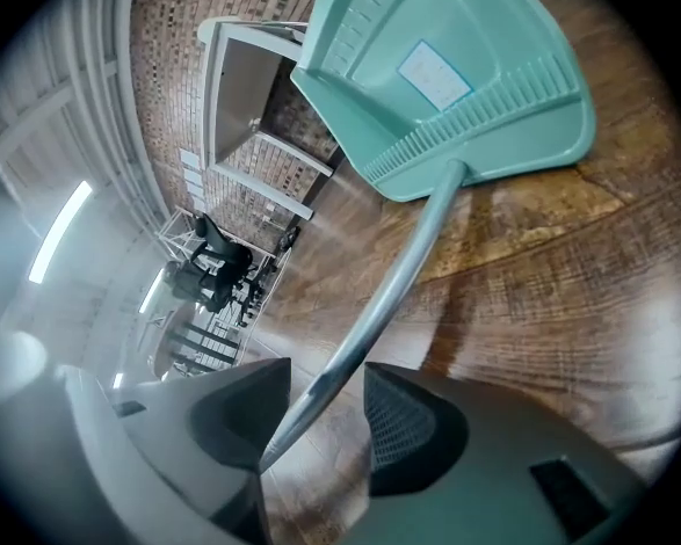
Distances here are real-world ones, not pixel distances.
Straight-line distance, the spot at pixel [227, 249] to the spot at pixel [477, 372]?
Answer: 1.84 metres
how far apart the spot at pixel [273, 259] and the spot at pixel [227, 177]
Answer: 1.53 metres
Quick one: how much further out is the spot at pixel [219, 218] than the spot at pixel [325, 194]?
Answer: 1.16 metres
